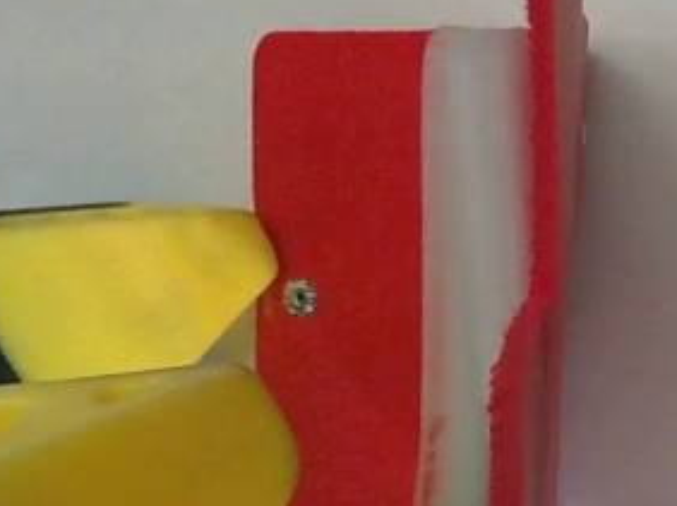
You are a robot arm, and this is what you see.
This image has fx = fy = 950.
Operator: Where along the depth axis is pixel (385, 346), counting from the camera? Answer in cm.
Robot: roughly 18.1 cm
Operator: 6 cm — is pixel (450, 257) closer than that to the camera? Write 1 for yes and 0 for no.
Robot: 0
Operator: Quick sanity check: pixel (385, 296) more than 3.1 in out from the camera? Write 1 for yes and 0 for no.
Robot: 1
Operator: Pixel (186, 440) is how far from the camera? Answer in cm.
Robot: roughly 9.5 cm
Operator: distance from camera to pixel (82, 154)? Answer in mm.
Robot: roughly 252 mm
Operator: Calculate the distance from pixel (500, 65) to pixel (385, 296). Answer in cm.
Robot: roughly 6.7 cm
